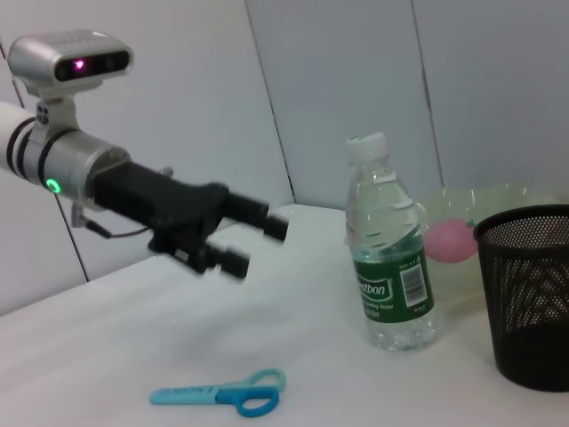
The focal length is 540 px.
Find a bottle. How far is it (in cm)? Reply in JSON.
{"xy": [388, 268], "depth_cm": 43.1}
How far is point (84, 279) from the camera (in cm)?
88.4
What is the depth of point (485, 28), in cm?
57.7
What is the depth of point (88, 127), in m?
0.860
